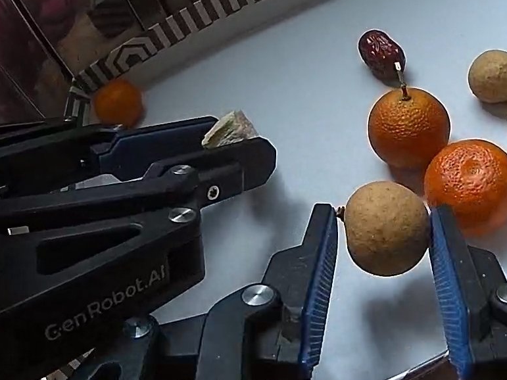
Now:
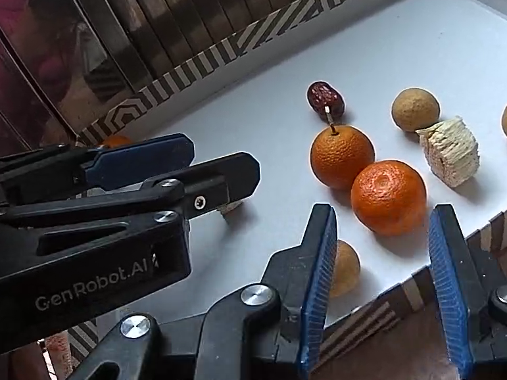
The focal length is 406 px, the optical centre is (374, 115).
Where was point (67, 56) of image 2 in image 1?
out of view
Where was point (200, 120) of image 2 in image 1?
[224, 66]
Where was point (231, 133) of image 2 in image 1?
[263, 84]
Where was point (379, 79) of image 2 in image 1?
[446, 32]
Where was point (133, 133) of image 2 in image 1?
[138, 77]
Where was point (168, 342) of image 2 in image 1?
on the gripper
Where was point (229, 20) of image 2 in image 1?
out of view
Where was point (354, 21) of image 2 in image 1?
out of view
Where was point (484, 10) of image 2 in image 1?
out of view
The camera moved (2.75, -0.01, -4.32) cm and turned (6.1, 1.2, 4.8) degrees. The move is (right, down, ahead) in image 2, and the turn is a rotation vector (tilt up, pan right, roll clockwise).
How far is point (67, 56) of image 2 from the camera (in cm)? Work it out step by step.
Match in image 1: out of view, so can't triangulate
Estimated depth ≈ 26.8 cm
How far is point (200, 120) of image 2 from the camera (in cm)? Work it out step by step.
Match in image 1: (224, 66)
Lens distortion: too large to triangulate
Estimated depth ≈ 27.6 cm
